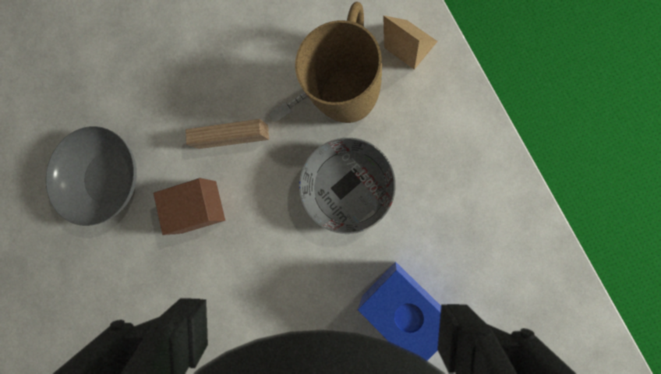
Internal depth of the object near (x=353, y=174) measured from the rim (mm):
31
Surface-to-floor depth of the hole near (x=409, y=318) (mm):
6
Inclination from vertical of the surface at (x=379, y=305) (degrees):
90
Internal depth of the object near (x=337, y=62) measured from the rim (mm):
97
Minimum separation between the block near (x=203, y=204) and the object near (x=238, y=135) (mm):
45
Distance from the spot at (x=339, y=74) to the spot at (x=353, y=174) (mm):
129
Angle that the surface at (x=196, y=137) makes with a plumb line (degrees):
90
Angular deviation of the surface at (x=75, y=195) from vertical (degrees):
54
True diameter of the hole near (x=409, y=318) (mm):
28
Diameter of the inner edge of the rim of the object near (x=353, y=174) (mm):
107
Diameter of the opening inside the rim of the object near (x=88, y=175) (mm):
128
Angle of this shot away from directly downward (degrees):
11
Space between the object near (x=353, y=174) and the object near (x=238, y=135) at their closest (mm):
67
